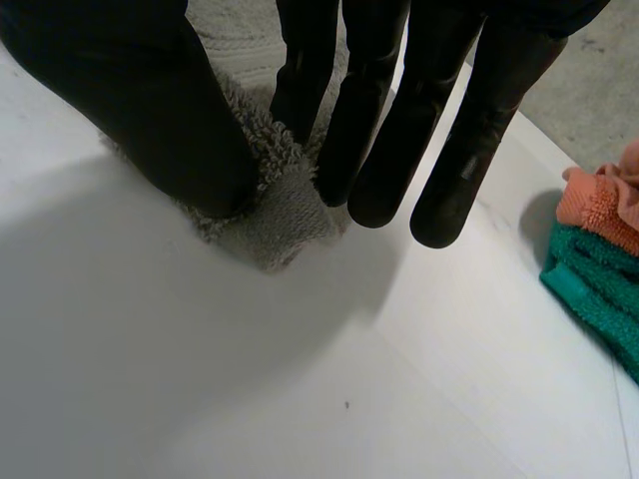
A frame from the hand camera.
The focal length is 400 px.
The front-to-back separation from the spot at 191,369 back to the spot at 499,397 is five centimetres.
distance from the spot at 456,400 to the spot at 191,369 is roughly nine centimetres
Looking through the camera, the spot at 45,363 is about eight centimetres away.
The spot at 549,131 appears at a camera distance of fifty-five centimetres.
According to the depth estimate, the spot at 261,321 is twelve centimetres from the camera.
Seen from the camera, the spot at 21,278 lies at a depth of nine centimetres.
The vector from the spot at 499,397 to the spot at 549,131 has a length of fifty-two centimetres.
